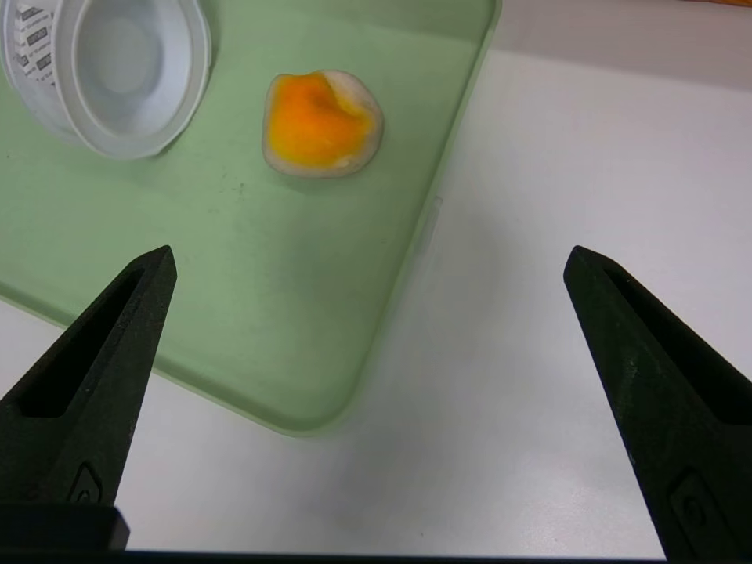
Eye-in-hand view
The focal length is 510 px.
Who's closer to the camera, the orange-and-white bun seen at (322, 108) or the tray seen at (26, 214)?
The orange-and-white bun, I think.

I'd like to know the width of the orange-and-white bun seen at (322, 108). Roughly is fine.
Somewhere near 6 cm.

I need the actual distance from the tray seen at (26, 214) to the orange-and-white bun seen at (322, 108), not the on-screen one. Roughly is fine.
~22 cm

